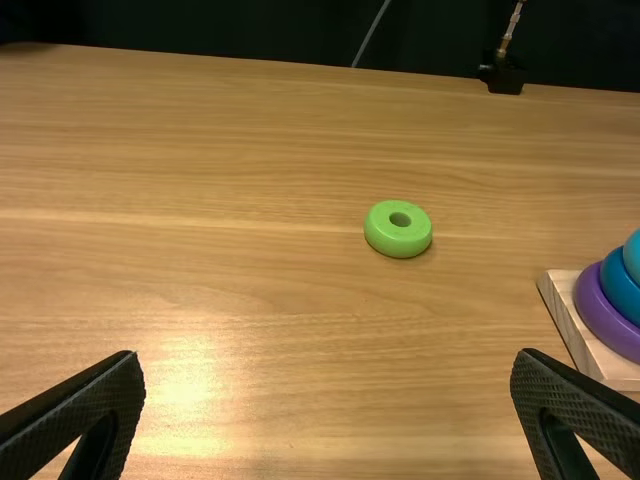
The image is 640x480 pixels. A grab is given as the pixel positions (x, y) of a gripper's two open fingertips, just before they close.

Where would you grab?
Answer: [[351, 221], [442, 247]]

